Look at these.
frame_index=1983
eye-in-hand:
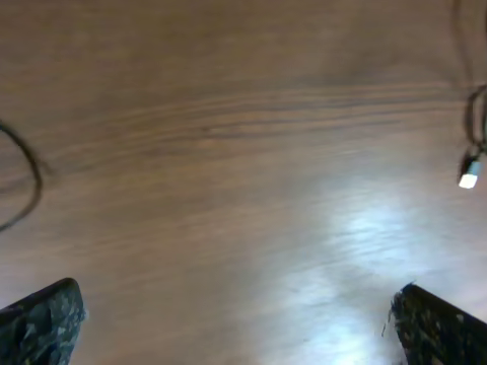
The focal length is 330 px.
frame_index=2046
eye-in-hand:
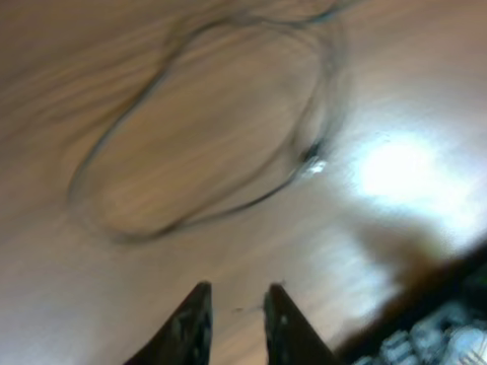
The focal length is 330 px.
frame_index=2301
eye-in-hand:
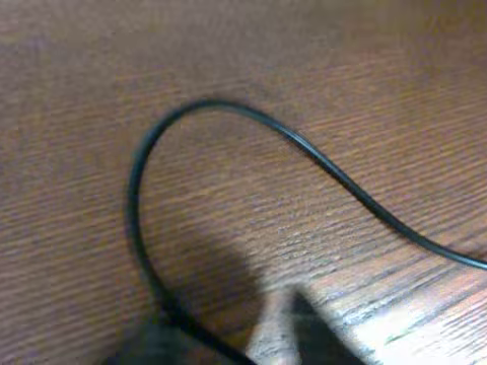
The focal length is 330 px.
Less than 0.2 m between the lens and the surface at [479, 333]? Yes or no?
yes
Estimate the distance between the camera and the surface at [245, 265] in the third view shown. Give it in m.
0.113 m
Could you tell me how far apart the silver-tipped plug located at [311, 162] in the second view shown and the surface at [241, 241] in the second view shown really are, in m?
0.096 m
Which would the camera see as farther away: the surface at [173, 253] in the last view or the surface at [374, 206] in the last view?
the surface at [374, 206] in the last view
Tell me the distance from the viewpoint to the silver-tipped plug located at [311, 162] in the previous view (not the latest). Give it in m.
0.300 m
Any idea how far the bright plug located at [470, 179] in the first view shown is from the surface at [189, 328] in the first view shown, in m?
0.342 m
